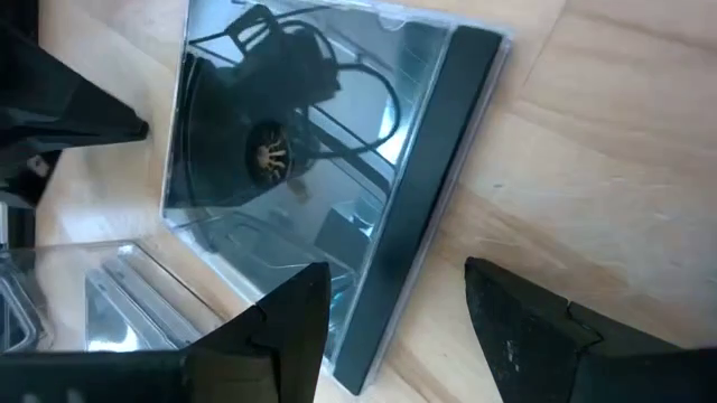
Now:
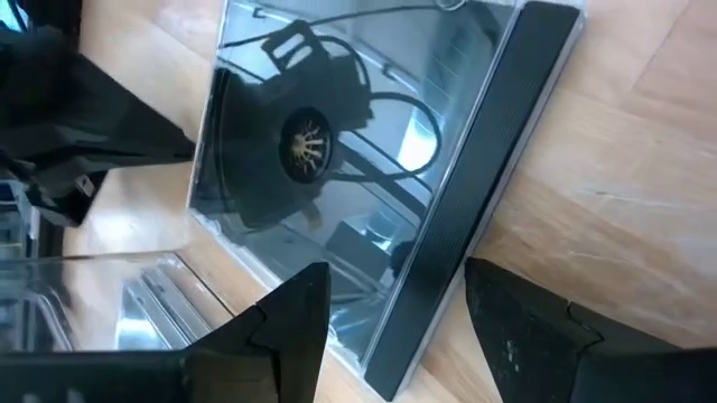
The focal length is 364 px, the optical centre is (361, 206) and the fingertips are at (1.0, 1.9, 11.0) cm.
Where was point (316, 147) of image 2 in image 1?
[279, 158]
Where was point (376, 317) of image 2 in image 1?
[345, 308]
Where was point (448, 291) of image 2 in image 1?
[409, 279]
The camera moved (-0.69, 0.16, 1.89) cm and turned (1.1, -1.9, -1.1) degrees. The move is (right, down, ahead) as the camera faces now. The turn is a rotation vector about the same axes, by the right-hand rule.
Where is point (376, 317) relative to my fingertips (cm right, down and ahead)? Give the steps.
Match in image 1: (345, 308)
Lens distortion: small
With the camera's turn undone = (345, 308) rotated by (-1.1, 1.9, 1.1) degrees = (355, 315)
Disparity in x = 355 - 376 = -21 px
Pixels from centre = 355 - 361 = -6 px
Depth = (focal length * move right - pixels from centre * move ahead) / disparity = (364 * (-0.69) - (-6) * 1.89) / (-21) = (-251.16 - (-11.34)) / (-21) = -239.82 / (-21) = 11.4 cm
Right of the camera = (x - centre x) * depth / focal length = (376 - 361) * 11.4 / 364 = 0.5 cm
Down from the camera = (y - centre y) * depth / focal length = (317 - 206) * 11.4 / 364 = 3.5 cm
From the fingertips = (right, down, depth) - fingertips = (0.5, 3.5, 11.4) - (1.0, 1.9, 11.0) = (-0.5, 1.6, 0.4) cm
If I closed now, would that point be between the fingertips? maybe
